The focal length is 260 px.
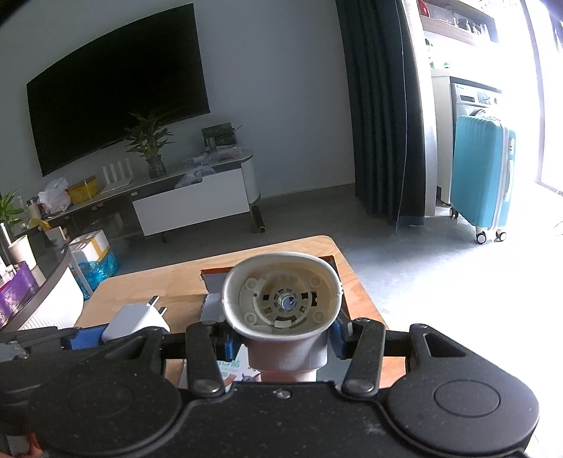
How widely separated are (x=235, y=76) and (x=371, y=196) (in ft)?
3.57

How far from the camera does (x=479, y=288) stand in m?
0.84

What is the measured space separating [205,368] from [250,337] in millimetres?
34

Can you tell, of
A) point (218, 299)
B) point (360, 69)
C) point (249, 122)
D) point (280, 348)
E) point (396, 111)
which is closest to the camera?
point (280, 348)

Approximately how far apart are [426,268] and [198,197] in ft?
3.62

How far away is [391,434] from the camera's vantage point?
0.04m

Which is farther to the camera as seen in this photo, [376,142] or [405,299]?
[376,142]

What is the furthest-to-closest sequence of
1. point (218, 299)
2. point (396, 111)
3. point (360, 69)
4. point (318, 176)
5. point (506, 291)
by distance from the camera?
point (318, 176) > point (360, 69) > point (396, 111) > point (506, 291) > point (218, 299)

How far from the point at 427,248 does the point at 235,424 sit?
1281mm

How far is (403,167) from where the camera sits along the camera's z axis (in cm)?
109.6

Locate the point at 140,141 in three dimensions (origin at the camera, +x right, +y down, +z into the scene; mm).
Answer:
(-807, -605, 1232)

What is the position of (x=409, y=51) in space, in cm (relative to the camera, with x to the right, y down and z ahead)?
(57.7, -91.0, 85.6)

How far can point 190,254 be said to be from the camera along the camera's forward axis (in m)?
1.40

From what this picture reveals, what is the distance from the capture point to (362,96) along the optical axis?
1231 millimetres

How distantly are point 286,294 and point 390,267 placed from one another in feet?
3.43

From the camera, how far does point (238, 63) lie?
4.225ft

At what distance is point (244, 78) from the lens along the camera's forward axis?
1.34 metres

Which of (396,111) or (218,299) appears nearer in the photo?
(218,299)

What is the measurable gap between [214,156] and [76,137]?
1.04 metres

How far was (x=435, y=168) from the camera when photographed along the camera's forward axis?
1205mm

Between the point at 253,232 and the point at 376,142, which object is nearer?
the point at 376,142

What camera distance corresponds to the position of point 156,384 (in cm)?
5.3

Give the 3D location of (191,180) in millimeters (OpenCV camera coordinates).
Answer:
(-458, -334, 1214)
